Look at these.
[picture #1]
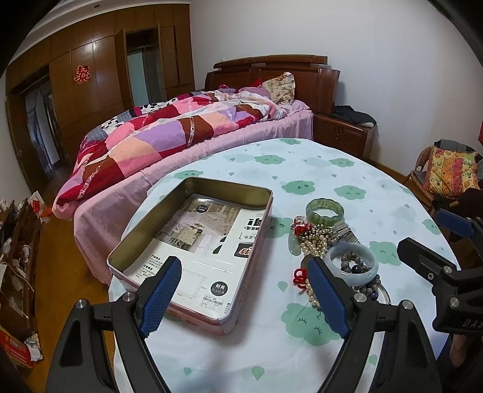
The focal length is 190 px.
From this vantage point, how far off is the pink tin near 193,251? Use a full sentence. From the viewpoint of this photo, the pink tin near 193,251 is 238 mm away.
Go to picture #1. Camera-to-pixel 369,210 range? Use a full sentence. Pixel 369,210 has a depth from the camera of 284 mm.
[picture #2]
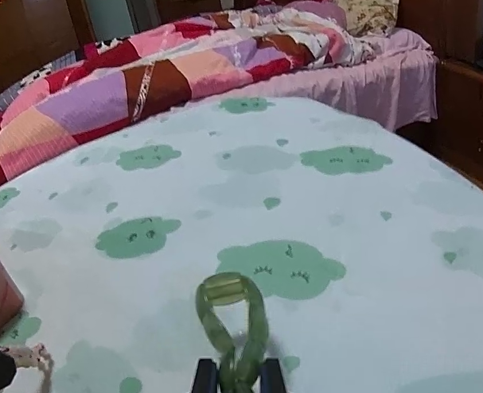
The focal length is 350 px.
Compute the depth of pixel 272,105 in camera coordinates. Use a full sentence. Pixel 272,105 lies at roughly 389 mm from the camera.
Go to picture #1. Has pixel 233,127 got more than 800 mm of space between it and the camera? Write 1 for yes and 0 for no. 1
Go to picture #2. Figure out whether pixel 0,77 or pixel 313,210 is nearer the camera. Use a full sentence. Comparing how far pixel 313,210 and pixel 0,77 are from the camera, the nearer is pixel 313,210.
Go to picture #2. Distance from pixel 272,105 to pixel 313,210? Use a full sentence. The actual distance between pixel 313,210 and pixel 272,105 is close to 198 mm.
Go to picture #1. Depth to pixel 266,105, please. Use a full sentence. Looking through the camera, pixel 266,105 is about 1270 mm away.
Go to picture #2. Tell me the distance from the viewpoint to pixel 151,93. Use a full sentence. The camera is separated from pixel 151,93 by 940 mm.
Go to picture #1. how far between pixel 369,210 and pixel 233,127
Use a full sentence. Taking depth into account, pixel 369,210 and pixel 233,127 are 1001 mm apart.
